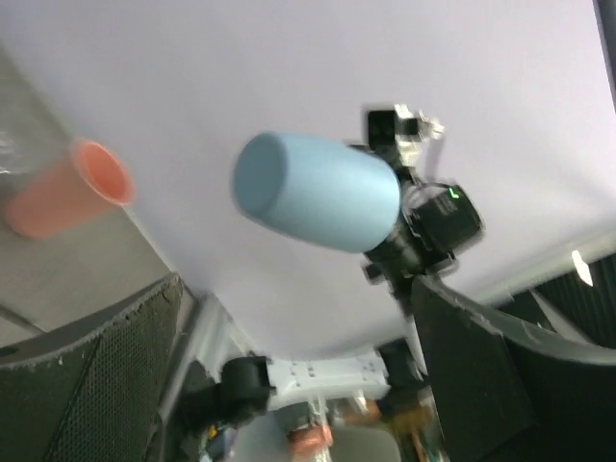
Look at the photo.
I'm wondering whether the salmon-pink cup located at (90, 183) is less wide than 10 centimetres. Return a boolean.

true

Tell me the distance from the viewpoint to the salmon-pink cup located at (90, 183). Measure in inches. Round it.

I'd say 17 inches.

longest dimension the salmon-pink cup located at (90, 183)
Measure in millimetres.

Around 144 millimetres, longest side.

